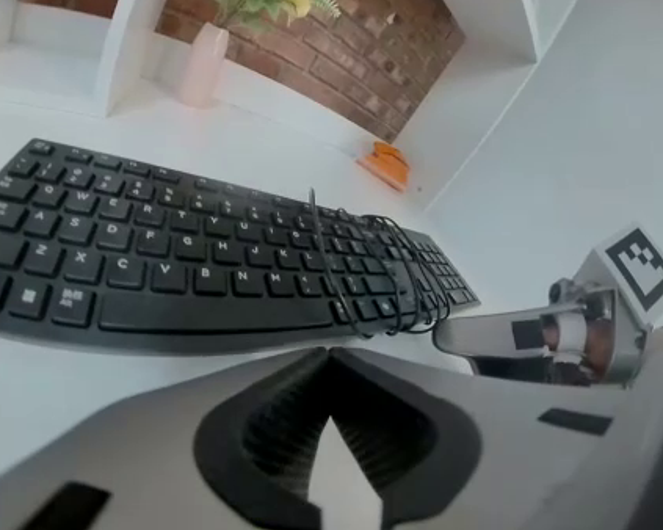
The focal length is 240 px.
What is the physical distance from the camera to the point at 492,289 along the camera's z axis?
51.2 centimetres

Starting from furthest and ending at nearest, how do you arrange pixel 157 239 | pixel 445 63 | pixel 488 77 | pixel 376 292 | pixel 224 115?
pixel 445 63 → pixel 488 77 → pixel 224 115 → pixel 376 292 → pixel 157 239

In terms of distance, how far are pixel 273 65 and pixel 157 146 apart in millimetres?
402

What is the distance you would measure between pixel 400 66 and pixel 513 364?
0.764 metres

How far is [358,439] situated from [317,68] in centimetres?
66.3

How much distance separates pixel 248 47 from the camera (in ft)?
1.162

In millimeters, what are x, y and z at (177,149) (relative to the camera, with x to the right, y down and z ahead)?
(-162, -117, 202)

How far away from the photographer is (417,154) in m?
0.616

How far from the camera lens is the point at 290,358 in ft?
0.329

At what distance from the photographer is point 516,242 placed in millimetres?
473

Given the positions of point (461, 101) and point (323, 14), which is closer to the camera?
point (323, 14)

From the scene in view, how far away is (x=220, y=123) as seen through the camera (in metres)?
0.292

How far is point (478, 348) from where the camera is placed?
0.496 feet

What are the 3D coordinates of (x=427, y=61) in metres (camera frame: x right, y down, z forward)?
(0.311, -0.625, 0.550)

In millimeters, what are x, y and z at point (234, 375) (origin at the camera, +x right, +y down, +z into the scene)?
(-35, 41, 81)

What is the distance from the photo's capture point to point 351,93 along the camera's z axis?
0.552m

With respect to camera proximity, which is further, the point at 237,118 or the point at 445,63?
the point at 445,63

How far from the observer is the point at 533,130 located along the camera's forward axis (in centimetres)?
40.0

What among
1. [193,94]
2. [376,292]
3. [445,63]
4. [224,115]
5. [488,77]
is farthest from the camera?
[445,63]

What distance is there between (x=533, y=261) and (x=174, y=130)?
69.8 cm

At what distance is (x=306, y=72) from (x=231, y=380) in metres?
0.629

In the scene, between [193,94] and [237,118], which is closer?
[193,94]

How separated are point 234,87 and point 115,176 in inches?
14.03
